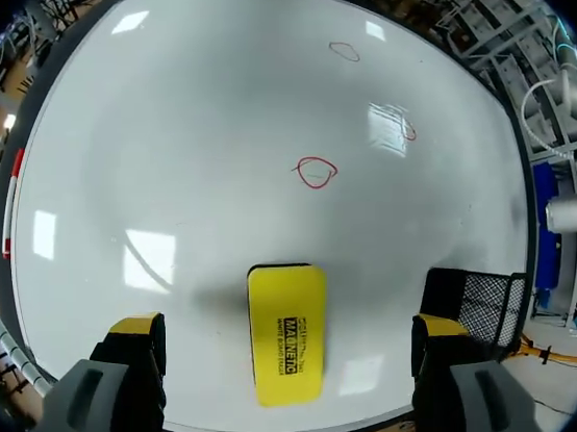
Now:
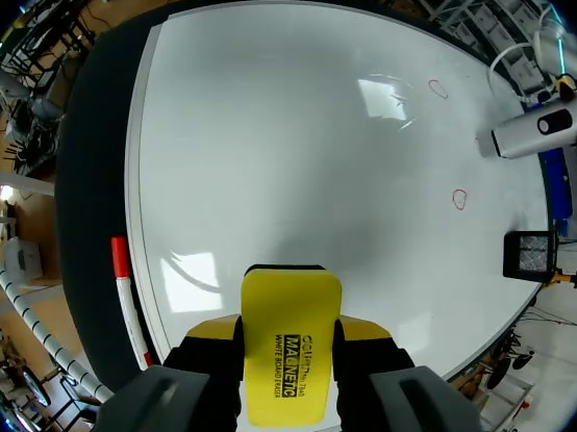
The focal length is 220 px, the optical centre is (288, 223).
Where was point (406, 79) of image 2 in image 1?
[290, 35]
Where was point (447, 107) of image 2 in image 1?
[348, 68]
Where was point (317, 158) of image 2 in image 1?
[126, 100]
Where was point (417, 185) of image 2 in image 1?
[222, 134]
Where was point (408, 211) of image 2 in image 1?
[193, 161]
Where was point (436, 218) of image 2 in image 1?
[244, 182]
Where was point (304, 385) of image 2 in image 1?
moved
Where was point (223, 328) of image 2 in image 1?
on the gripper
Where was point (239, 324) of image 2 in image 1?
on the gripper
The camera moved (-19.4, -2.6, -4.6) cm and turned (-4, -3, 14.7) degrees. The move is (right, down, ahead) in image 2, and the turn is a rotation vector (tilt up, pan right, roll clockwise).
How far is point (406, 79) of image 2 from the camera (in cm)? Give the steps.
Same point in image 1: (290, 35)
Lens distortion: too large to triangulate
Estimated depth ≈ 20.7 cm
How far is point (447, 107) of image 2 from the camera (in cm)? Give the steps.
Same point in image 1: (348, 68)
Lens distortion: too large to triangulate
Estimated depth ≈ 21.5 cm
